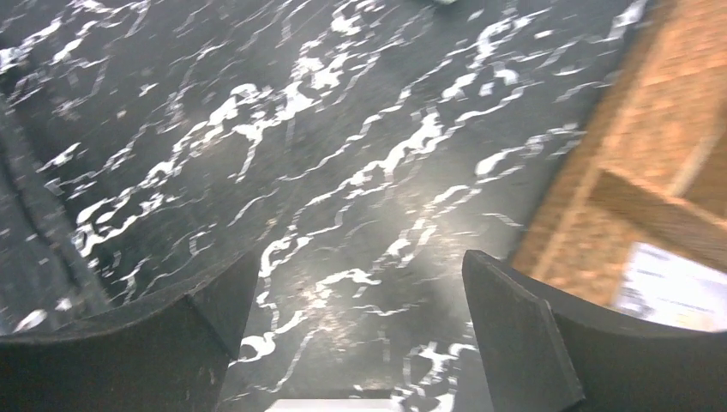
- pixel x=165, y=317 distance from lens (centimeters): 8
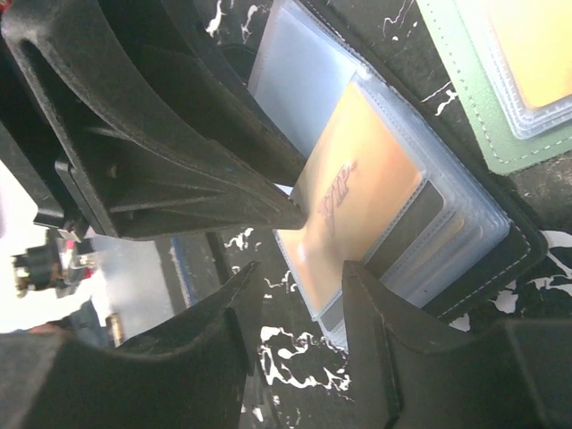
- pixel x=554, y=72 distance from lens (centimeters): 9
